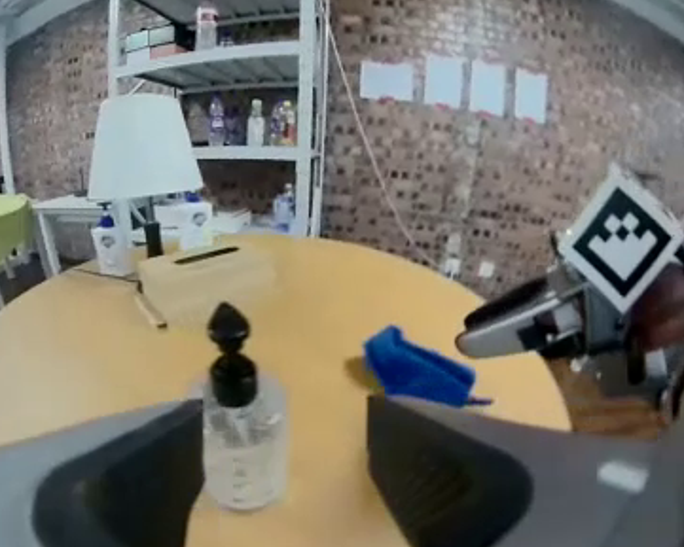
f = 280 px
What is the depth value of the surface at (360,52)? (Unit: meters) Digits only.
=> 1.40
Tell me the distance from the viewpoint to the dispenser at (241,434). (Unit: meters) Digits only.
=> 0.14
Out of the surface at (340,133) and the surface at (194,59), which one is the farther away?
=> surface at (340,133)
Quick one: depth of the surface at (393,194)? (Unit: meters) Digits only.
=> 1.70
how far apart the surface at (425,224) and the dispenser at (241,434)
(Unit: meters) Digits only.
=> 1.75
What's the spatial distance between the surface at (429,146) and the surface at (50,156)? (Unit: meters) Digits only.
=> 3.06
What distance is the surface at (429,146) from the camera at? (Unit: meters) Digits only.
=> 1.59
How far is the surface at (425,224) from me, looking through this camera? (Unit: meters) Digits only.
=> 1.76
